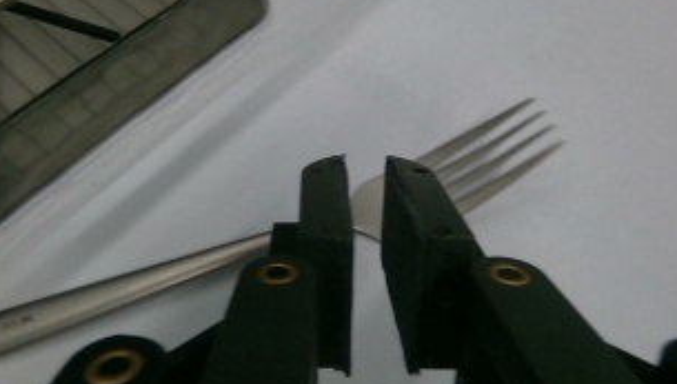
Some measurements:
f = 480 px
The distance from the fork at (480, 145) to pixel (416, 251) is 9 cm.
The distance from pixel (482, 25) to pixel (367, 27) is 5 cm.
The distance from pixel (511, 198) to pixel (351, 132) is 6 cm.
The distance from pixel (491, 92) to pixel (669, 160) is 6 cm.
Weighing pixel (482, 25) against the fork at (480, 145) for camera distance, the nearer is the fork at (480, 145).
Looking through the camera, pixel (669, 160) is about 16 cm away.
